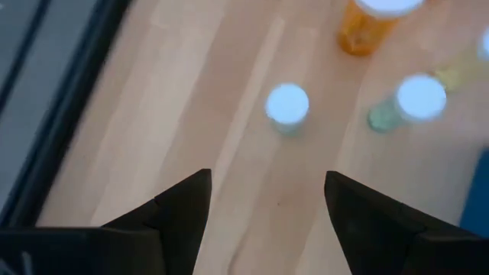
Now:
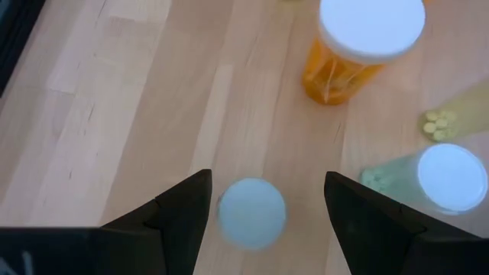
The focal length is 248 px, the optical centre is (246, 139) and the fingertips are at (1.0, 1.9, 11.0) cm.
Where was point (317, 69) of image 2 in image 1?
[348, 24]
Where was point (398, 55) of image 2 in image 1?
[409, 11]
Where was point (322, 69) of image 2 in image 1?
[352, 24]
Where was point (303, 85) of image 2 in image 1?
[337, 39]
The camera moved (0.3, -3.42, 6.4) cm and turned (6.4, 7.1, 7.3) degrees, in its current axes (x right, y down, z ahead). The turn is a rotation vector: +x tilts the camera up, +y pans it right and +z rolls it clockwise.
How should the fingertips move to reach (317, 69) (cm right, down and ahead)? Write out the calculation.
Match in image 1: (348, 24)
Lens distortion: small
Corrected for the turn = (348, 24) rotated by (-6.4, -7.1, -7.3) degrees = (298, 51)
Shift in x = 298 - 317 = -19 px
Pixels from centre = 298 - 246 = 52 px
Depth = (focal length · move right - pixels from centre · move ahead) / shift = (248 · 0.3 - 52 · 6.4) / (-19) = (74.4 - 332.8) / (-19) = -258.4 / (-19) = 13.6 cm
Right of the camera = (x - centre x) · depth / focal length = (317 - 246) · 13.6 / 248 = 3.9 cm
Down from the camera = (y - centre y) · depth / focal length = (69 - 139) · 13.6 / 248 = -3.8 cm
Offset = (right, down, depth) - fingertips = (3.9, -3.8, 13.6) - (1.0, 1.9, 11.0) = (2.9, -5.7, 2.6) cm
Would the fingertips close on that exact spot? no
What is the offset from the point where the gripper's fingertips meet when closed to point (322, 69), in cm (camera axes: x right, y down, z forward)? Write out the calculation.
Match in image 1: (352, 24)
Lens distortion: small
Corrected for the turn = (352, 24) rotated by (-6.4, -7.1, -7.3) degrees = (301, 50)
Shift in x = 301 - 322 = -21 px
Pixels from centre = 301 - 246 = 55 px
Depth = (focal length · move right - pixels from centre · move ahead) / shift = (248 · 0.3 - 55 · 6.4) / (-21) = (74.4 - 352) / (-21) = -277.6 / (-21) = 13.2 cm
Right of the camera = (x - centre x) · depth / focal length = (322 - 246) · 13.2 / 248 = 4.0 cm
Down from the camera = (y - centre y) · depth / focal length = (69 - 139) · 13.2 / 248 = -3.7 cm
Offset = (right, down, depth) - fingertips = (4.0, -3.7, 13.2) - (1.0, 1.9, 11.0) = (3.0, -5.6, 2.2) cm
Would the fingertips close on that exact spot? no
